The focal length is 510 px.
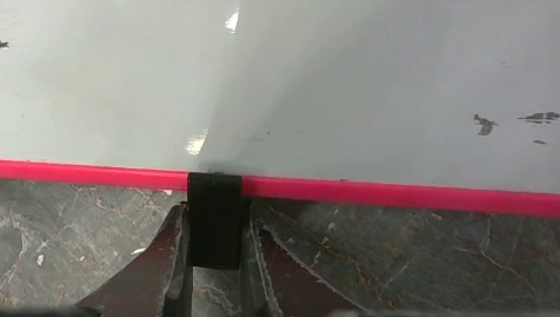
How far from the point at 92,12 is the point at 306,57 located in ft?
0.161

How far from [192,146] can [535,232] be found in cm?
9.4

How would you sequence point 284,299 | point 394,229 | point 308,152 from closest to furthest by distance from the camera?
point 284,299
point 308,152
point 394,229

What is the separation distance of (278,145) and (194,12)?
0.119 feet

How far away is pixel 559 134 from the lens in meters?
0.116

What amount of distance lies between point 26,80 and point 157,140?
36 mm

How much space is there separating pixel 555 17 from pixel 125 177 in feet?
0.338

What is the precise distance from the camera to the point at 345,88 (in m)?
0.114

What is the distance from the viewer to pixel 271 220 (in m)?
0.153

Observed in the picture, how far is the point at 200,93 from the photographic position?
11.7cm

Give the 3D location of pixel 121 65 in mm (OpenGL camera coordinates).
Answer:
(-37, 22, -116)

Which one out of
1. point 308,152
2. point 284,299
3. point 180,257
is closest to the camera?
point 284,299

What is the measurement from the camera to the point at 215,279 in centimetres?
15.4

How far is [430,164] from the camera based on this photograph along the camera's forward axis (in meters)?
0.120

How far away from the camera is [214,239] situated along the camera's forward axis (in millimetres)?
128

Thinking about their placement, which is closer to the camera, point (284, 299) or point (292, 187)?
point (284, 299)

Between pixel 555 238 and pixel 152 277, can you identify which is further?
pixel 555 238

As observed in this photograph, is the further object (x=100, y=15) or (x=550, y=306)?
(x=550, y=306)

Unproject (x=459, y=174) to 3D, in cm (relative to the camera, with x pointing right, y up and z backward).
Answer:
(4.0, -0.4, -12.1)

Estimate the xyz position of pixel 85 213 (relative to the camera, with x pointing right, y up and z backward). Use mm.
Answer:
(-64, -18, -162)

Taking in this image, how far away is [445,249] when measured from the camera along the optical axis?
0.146m

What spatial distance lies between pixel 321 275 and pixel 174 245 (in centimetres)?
5.7

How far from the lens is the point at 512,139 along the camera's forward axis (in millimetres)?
117
